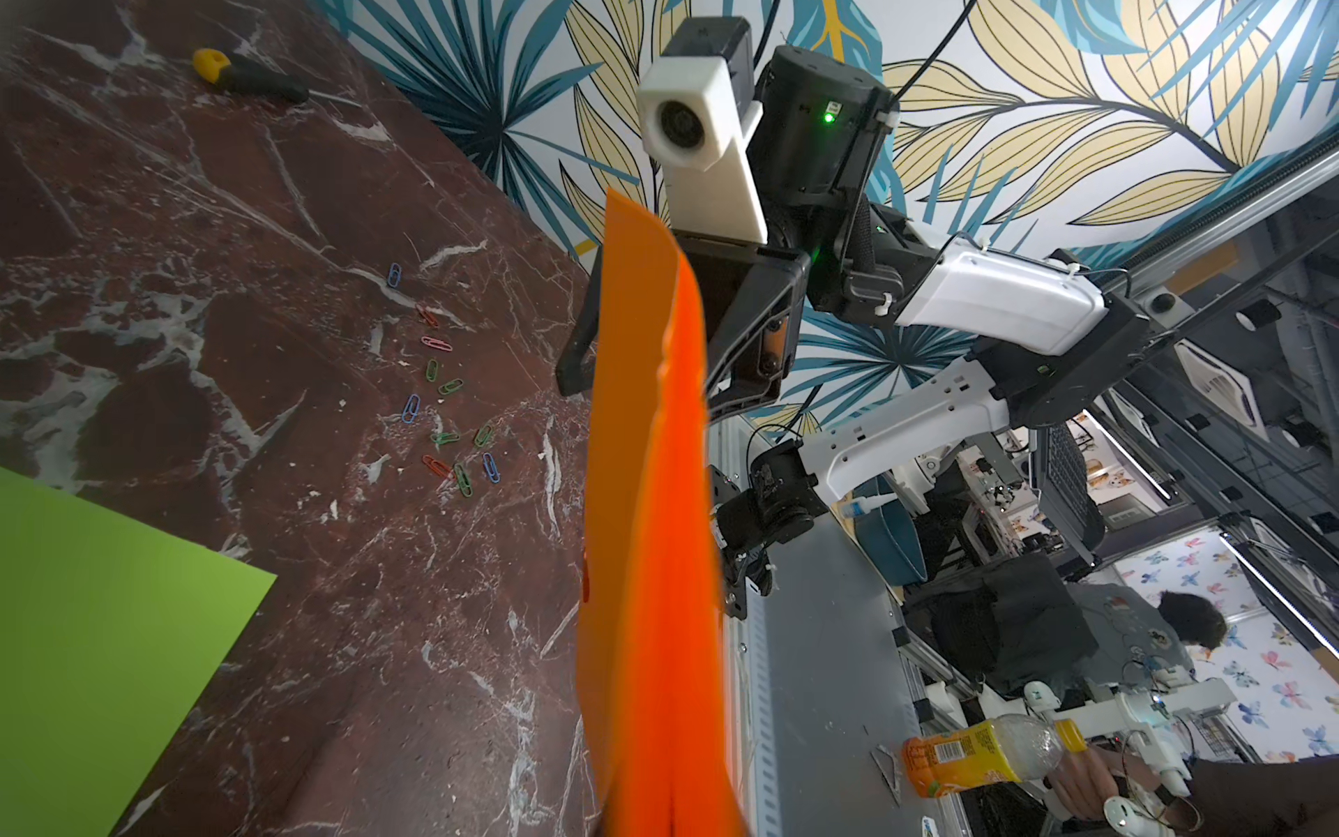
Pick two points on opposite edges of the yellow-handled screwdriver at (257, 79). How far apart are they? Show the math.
True size ~ 15.6 cm
Edges: (193, 63), (361, 106)
Size in the image = sqrt((361 - 193)**2 + (106 - 63)**2) = 173 px
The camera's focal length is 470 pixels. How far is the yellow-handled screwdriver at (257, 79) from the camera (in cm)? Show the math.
Distance = focal length * true size / size in the image = 470 * 15.6 / 173 = 42.4 cm
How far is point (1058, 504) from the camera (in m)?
0.72
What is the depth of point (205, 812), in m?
0.20
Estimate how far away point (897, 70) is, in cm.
57.4
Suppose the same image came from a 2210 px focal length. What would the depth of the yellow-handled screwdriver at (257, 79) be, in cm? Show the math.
Distance = focal length * true size / size in the image = 2210 * 15.6 / 173 = 199.3 cm
